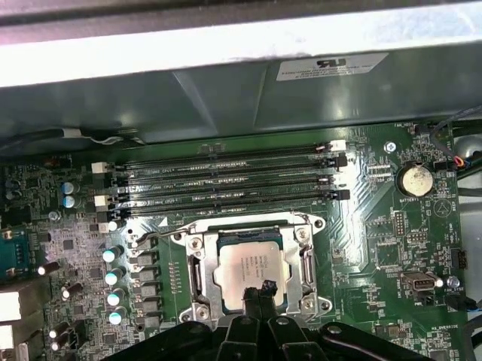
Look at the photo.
After trading the spots of the coin battery at x=413, y=177 and the cpu, which way would the cpu have moved in the picture, left or right? Right
If the gripper drifted off the cpu and ended up over the coin battery at x=413, y=177, which way did it drift, left or right? Right
Starting from the middle of the photo, should the arm slide right or left to avoid the motherboard at x=361, y=249? Left
If the photo is revealed on screen with a downward wipe, which of the cpu or the coin battery at x=413, y=177 shows up first? The coin battery
Suppose the wrist-camera picture is spun 180 degrees. Of the cpu or the coin battery at x=413, y=177, which ends up closer to the image's top? The cpu
